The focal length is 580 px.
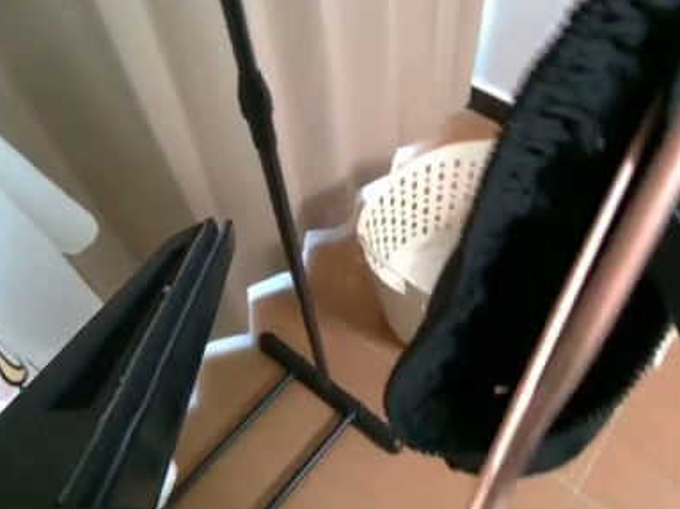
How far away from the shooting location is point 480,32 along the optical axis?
4.668 feet

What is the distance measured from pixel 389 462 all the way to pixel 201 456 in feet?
1.273

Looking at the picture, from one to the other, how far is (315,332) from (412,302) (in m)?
0.190

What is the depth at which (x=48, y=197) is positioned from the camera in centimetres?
65.3

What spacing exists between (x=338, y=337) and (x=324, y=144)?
17.29 inches

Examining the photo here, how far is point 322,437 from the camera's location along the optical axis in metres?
1.204

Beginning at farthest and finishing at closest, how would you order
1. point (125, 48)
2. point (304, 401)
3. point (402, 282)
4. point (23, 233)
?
point (304, 401) → point (402, 282) → point (125, 48) → point (23, 233)

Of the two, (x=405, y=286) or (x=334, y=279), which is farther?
(x=334, y=279)

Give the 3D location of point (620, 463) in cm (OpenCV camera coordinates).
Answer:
(56.5, 42.2, 109.5)

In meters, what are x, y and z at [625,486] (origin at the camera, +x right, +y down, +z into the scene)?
(0.562, 0.457, 1.067)

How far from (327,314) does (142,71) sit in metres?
0.713

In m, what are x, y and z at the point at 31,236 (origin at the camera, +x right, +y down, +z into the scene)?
(-0.324, -0.019, 0.644)

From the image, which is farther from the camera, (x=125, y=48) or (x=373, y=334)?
(x=373, y=334)

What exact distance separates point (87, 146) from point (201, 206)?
0.262 m

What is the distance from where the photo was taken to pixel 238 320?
132.8 cm

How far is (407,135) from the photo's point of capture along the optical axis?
1.465 m

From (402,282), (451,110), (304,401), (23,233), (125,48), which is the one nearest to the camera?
(23,233)

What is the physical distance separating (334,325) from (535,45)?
0.828 metres

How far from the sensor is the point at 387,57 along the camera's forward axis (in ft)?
4.019

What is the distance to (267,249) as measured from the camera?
1.319m

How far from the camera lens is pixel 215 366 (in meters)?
1.335

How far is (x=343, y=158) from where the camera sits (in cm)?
132.0
